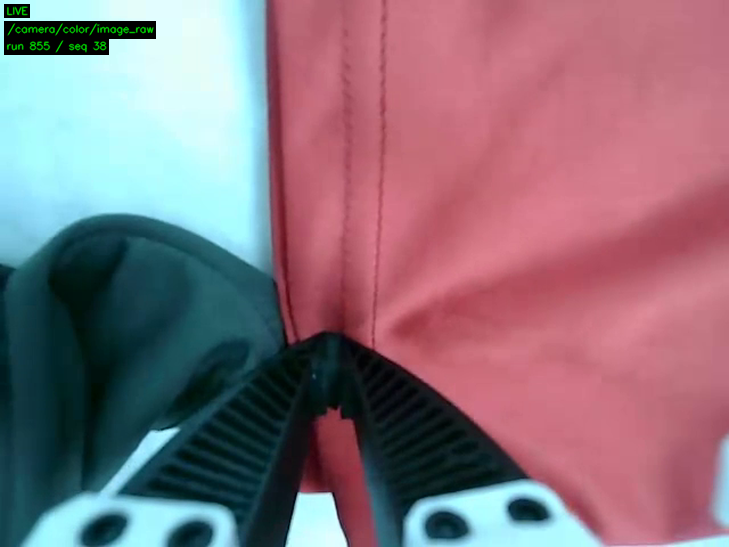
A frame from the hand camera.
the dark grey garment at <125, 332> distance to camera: 11.7 cm
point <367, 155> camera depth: 10.9 cm
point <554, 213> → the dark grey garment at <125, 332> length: 10.0 cm
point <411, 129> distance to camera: 10.7 cm
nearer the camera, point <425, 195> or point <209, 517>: Point <209, 517>
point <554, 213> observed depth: 11.6 cm
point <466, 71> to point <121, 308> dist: 9.0 cm
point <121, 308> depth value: 11.5 cm
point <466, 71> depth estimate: 10.4 cm
